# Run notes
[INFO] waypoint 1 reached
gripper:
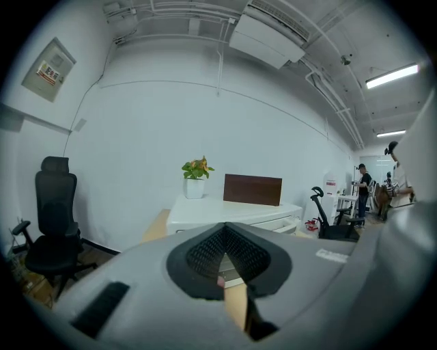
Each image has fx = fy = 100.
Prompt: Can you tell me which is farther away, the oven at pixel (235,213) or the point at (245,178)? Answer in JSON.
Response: {"result": "point at (245,178)"}

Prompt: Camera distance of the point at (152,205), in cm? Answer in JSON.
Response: {"result_cm": 85.8}

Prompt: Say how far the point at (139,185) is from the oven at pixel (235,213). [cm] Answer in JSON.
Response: {"result_cm": 100.2}

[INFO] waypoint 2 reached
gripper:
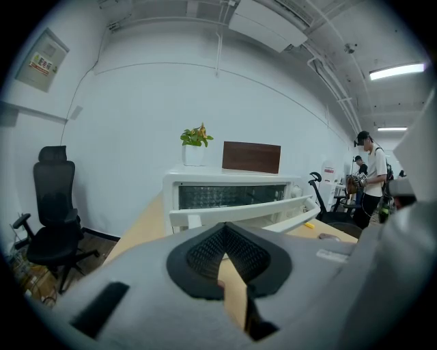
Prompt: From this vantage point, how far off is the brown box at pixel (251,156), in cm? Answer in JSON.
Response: {"result_cm": 34.1}

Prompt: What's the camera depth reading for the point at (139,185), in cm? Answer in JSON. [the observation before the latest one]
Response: {"result_cm": 82.2}

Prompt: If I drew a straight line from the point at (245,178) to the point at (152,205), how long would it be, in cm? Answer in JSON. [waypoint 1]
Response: {"result_cm": 95.5}

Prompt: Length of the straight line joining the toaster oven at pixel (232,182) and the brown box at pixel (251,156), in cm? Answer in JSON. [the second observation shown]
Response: {"result_cm": 16.2}

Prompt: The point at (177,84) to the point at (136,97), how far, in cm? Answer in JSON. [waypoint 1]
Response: {"result_cm": 47.4}

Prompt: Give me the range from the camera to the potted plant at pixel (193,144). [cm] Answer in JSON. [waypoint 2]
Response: {"result_cm": 33.7}

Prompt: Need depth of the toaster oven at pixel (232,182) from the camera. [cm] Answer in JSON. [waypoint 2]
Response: {"result_cm": 22.2}

